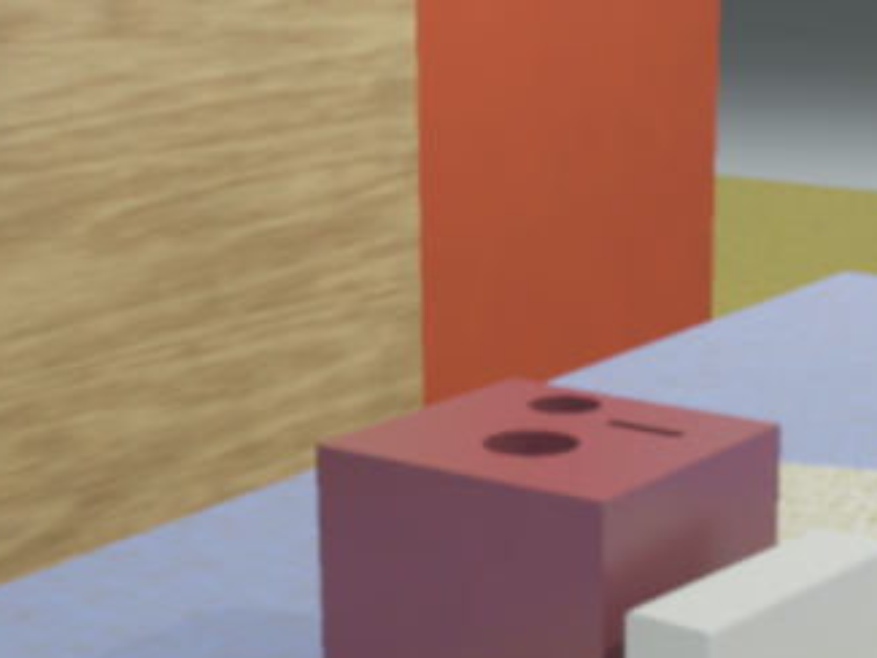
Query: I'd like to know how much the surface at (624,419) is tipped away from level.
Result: ~1 degree
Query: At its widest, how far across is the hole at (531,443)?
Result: ~26 mm
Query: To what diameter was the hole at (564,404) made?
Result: ~21 mm
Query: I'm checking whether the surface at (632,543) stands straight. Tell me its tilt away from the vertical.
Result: ~0 degrees
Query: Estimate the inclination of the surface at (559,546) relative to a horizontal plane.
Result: ~90 degrees
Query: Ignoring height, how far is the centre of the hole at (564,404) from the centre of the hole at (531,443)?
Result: ~41 mm
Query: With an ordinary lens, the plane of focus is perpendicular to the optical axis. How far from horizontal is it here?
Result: ~77 degrees
